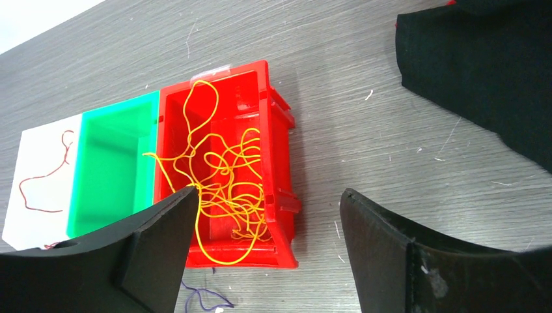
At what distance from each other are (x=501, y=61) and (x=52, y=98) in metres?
0.65

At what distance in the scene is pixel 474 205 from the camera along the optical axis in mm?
230

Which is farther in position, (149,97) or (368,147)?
(149,97)

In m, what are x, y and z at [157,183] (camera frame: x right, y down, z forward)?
(-0.107, 0.022, 0.263)

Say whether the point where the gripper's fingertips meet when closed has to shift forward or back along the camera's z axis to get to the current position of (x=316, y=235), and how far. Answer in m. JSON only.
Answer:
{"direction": "forward", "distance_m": 0.125}

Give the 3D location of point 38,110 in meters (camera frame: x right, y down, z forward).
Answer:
(-0.437, -0.092, 0.520)

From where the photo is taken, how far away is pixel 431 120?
0.26m

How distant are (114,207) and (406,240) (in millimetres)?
356

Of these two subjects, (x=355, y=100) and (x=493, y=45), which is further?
(x=355, y=100)

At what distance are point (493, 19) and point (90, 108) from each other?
532mm

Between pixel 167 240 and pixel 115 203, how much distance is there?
0.28 metres

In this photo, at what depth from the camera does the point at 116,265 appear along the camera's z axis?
73mm

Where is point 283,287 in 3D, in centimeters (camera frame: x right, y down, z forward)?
(1.1, 12.5, 27.6)

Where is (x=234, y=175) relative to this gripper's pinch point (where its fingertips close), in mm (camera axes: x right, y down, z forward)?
(-39, -2, 160)

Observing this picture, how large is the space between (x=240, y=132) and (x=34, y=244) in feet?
1.02

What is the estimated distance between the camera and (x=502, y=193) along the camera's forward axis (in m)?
0.23

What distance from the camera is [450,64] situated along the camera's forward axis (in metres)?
0.23

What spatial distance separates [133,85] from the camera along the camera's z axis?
0.43m

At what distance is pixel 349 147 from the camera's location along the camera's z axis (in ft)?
0.92

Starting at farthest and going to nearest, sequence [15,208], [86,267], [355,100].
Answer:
[15,208], [355,100], [86,267]

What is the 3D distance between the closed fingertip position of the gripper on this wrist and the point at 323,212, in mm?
142

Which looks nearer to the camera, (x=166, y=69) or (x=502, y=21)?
(x=502, y=21)

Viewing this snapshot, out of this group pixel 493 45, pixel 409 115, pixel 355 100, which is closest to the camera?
pixel 493 45

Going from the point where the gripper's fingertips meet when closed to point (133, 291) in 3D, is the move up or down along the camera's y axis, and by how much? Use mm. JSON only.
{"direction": "down", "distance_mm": 20}

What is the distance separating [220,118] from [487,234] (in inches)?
11.01

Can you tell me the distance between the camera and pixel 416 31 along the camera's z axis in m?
0.24

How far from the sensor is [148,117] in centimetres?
32.8
